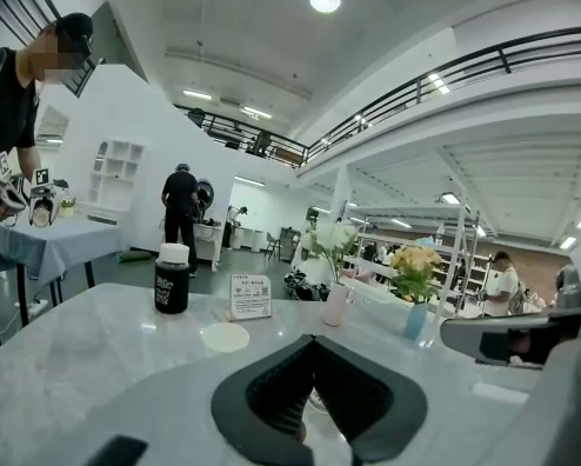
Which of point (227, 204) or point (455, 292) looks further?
point (227, 204)

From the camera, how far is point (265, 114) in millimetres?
5605

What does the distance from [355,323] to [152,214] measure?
11.277ft

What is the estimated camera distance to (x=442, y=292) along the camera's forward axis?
1.210 m

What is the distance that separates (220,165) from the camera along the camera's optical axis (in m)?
3.220

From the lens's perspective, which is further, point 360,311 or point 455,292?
point 455,292

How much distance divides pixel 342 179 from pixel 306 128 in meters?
3.283

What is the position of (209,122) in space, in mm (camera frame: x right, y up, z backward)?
(-2244, 3015, -4384)

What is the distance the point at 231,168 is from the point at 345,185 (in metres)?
2.166

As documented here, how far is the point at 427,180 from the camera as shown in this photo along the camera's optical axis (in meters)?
2.922

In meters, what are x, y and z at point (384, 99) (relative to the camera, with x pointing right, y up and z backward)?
(1.588, 2.449, -2.545)

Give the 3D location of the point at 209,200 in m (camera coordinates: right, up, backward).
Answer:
(-1.441, 0.587, -3.096)

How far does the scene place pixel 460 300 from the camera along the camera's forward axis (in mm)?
1383

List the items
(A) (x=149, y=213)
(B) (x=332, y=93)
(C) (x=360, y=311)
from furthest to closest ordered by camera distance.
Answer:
1. (B) (x=332, y=93)
2. (A) (x=149, y=213)
3. (C) (x=360, y=311)

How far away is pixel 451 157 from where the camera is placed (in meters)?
1.926

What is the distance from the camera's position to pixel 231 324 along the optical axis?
389 mm

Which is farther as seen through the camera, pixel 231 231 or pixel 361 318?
pixel 231 231

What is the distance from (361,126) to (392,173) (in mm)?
1143

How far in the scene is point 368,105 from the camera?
9.483 feet

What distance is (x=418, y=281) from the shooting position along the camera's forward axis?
0.423 meters

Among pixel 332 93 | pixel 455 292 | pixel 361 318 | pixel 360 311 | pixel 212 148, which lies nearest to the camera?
pixel 361 318

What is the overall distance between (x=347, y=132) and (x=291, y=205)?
2709mm

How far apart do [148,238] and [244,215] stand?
2.688 meters
